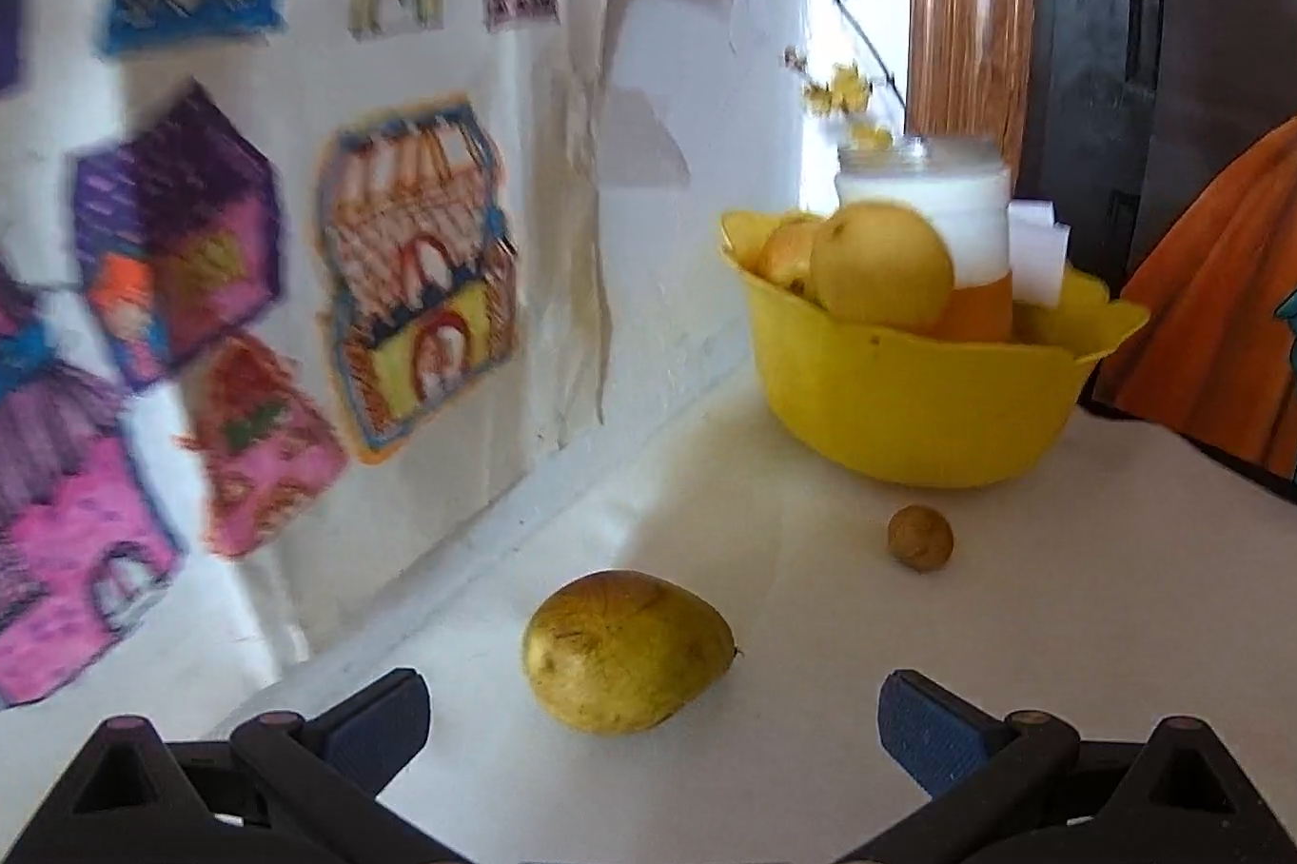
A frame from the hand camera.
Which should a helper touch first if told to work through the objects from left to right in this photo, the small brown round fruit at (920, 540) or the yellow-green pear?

The yellow-green pear.

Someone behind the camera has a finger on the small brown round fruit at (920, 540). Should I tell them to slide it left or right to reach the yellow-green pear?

Left.

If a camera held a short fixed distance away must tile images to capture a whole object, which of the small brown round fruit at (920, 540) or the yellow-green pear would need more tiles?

The yellow-green pear.

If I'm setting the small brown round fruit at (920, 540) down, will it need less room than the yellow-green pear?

Yes.

